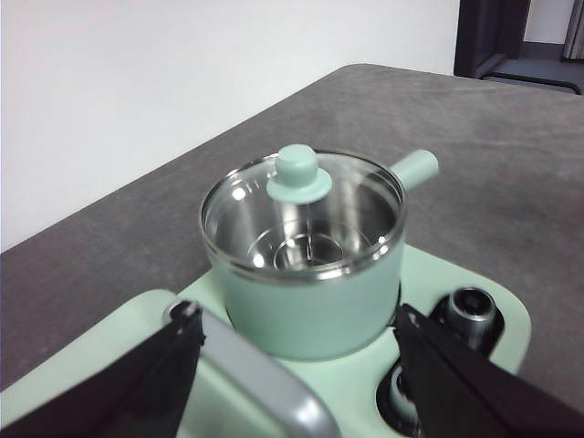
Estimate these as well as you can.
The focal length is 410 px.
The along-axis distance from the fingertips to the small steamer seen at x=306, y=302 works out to 13 centimetres.
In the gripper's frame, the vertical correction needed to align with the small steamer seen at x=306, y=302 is 8 centimetres down.
